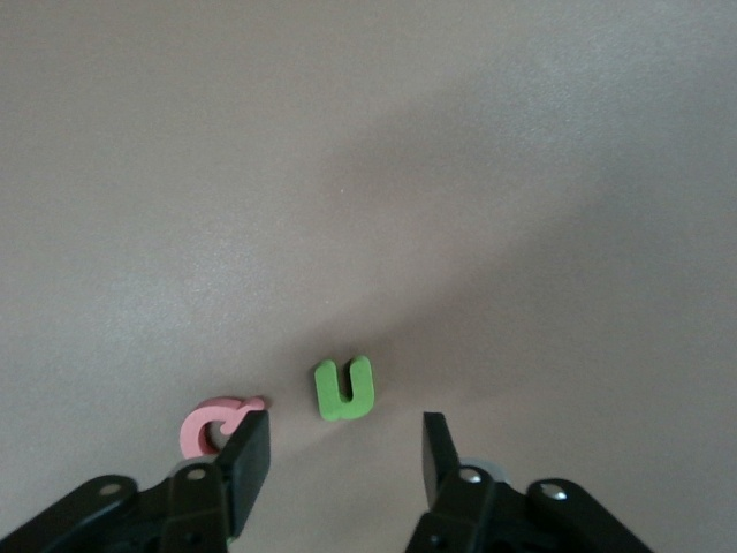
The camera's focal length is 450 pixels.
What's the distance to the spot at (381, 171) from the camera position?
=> approx. 181 millimetres
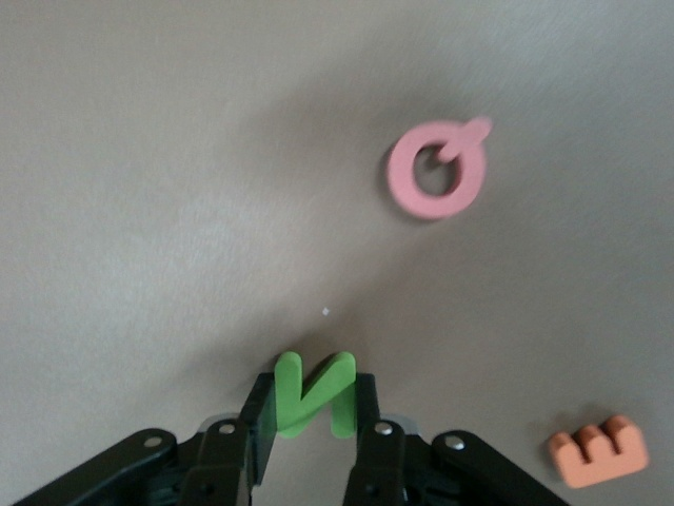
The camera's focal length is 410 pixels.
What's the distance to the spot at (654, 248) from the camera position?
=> approx. 152 millimetres
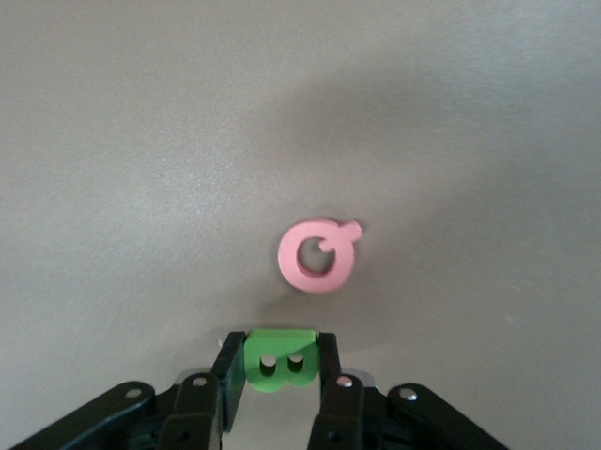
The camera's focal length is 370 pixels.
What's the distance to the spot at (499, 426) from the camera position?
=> approx. 179 millimetres
